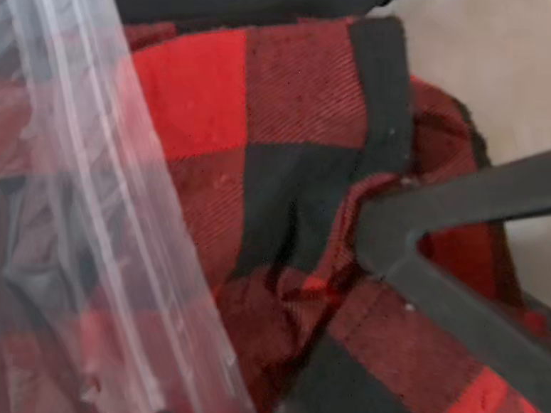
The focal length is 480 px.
- Checking: how far is point (319,152) from point (243,82) in inches? No need to be exact. Digits only.
= 1
- Point (275,200) is how far from point (48,367) in inches? No need to be exact. Digits only.
= 3
- What's the depth of point (319,152) in this frame in inches? No need to be exact. Digits only.
= 5
